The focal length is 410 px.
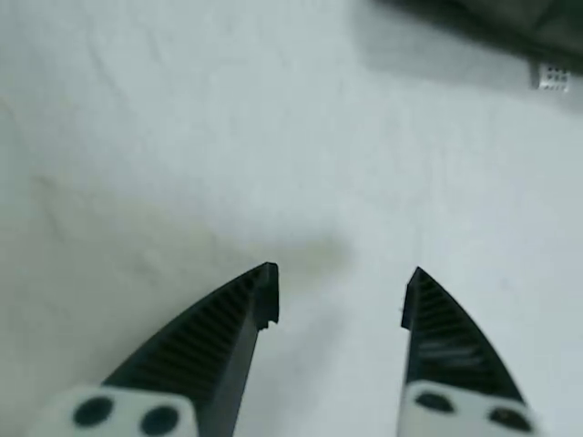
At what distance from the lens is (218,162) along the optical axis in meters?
0.146

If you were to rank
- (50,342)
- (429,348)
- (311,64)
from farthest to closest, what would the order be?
1. (311,64)
2. (50,342)
3. (429,348)

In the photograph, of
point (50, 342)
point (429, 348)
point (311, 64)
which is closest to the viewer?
point (429, 348)

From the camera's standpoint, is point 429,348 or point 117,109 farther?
point 117,109

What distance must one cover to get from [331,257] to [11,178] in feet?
0.359

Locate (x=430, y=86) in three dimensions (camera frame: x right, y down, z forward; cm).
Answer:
(5.2, -5.3, 16.6)

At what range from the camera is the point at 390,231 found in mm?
155

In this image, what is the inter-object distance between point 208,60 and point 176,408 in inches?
4.72

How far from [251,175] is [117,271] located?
5.5cm

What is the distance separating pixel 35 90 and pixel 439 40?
15.2 cm

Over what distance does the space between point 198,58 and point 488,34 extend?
0.396ft

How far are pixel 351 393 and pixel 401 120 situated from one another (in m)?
0.104

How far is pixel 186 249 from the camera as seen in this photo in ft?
0.460

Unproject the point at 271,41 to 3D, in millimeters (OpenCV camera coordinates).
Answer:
(-12, -67, 156)

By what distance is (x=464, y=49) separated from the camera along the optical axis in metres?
0.171

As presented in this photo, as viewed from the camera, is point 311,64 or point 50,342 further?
point 311,64

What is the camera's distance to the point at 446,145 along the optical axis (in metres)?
0.164

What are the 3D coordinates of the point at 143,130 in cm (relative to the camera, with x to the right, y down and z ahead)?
(-5.5, -3.1, 14.3)

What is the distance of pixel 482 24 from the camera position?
17.4 cm

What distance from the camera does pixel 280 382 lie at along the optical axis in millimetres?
140

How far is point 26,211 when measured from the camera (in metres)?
0.133

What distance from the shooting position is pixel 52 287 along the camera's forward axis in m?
0.131

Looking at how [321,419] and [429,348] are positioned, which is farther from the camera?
[321,419]
